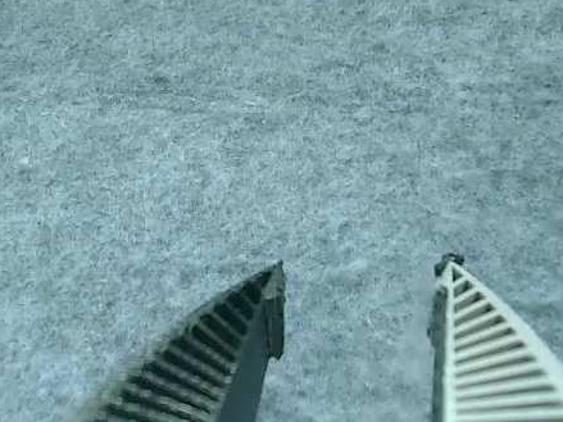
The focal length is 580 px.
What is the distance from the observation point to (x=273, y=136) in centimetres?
19.9

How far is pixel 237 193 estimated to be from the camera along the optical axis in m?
0.194

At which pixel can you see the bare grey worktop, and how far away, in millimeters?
[150,73], 224 millimeters

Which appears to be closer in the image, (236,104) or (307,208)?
(307,208)

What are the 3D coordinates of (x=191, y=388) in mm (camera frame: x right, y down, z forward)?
(-14, 27, 91)

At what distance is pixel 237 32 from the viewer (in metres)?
0.222

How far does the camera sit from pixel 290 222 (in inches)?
7.26

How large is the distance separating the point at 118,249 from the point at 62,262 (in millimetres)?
20

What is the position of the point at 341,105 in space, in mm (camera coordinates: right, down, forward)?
(21, -36, 197)

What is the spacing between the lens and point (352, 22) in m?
0.211

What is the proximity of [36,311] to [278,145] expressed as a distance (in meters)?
0.096

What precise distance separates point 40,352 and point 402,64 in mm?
152

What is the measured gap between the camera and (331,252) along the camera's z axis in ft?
0.581

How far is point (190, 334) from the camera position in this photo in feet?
0.330

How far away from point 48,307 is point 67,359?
0.065 feet

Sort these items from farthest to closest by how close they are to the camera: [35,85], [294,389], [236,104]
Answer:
1. [35,85]
2. [236,104]
3. [294,389]

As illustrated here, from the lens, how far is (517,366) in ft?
0.286

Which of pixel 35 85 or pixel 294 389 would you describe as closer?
pixel 294 389
